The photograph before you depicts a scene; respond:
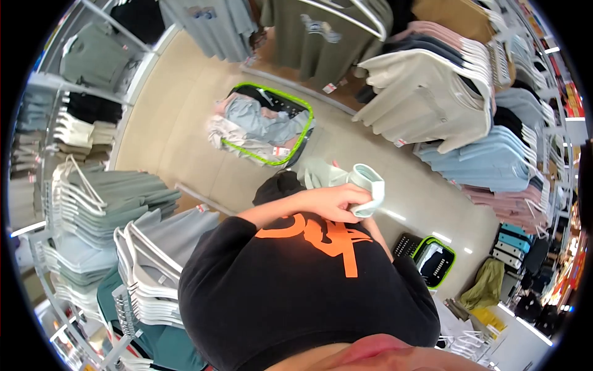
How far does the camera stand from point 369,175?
336 millimetres

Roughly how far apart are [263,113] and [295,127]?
21.2cm

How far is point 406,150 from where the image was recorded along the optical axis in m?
1.491

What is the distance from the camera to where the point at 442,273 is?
4.094 feet

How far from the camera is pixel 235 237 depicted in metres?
0.274

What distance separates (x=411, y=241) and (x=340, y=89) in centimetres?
127.9

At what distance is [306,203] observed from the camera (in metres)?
0.322

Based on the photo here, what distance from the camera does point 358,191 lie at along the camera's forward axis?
296 mm

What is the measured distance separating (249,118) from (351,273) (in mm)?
862

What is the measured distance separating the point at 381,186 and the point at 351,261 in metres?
0.123

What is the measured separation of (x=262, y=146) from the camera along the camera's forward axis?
98.8 cm

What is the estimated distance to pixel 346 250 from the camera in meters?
0.271

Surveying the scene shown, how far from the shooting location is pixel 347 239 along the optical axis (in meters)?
0.299

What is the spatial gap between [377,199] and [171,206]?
1.083 metres

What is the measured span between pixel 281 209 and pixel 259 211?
49 millimetres

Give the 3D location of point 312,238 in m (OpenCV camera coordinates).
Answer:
(0.015, 0.073, 0.279)

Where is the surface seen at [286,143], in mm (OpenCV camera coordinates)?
(-90, -255, 1076)

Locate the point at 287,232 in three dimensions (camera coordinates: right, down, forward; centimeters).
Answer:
(-2.2, 6.4, 27.4)
